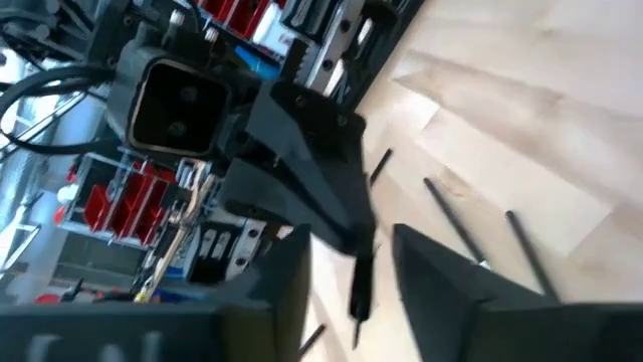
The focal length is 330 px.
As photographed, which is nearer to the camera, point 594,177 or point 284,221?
point 284,221

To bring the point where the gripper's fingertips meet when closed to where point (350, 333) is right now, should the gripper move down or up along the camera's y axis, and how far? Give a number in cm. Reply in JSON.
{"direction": "down", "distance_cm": 13.1}

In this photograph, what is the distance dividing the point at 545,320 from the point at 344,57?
0.508 feet

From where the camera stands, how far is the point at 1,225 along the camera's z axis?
380.6 centimetres

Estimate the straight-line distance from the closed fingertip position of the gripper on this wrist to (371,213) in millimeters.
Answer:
13

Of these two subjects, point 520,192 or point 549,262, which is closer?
point 549,262

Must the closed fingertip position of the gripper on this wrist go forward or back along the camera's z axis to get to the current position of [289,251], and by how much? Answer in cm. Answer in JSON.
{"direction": "back", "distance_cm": 2.7}

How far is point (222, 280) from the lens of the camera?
19.1 centimetres

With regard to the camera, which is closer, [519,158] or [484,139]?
[519,158]

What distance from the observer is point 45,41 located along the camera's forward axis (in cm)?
28.0

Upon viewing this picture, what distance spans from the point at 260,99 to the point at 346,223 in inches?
2.75

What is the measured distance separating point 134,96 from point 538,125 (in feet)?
0.865

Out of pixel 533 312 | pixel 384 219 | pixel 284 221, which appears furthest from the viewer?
pixel 384 219

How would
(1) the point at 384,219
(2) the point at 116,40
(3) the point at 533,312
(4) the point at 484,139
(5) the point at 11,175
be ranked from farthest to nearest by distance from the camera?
(5) the point at 11,175
(1) the point at 384,219
(4) the point at 484,139
(2) the point at 116,40
(3) the point at 533,312

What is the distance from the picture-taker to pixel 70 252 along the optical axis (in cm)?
403.5

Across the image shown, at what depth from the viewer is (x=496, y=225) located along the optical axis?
0.240 m

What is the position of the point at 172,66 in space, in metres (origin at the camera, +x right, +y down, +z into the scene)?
(-0.069, -0.053, 0.146)

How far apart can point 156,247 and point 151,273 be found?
0.276 metres

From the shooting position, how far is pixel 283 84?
5.78 inches

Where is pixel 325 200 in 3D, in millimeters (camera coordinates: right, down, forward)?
(0, 6, 120)

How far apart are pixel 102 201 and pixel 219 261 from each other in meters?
4.750

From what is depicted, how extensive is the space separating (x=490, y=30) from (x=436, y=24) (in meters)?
0.097

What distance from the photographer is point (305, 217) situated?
121mm

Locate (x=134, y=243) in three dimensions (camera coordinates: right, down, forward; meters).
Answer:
(-2.500, 0.787, 4.251)

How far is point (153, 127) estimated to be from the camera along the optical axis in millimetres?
153

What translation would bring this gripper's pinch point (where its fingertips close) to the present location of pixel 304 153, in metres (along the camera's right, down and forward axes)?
(-0.018, -0.031, 0.021)

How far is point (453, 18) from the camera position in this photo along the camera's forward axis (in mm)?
374
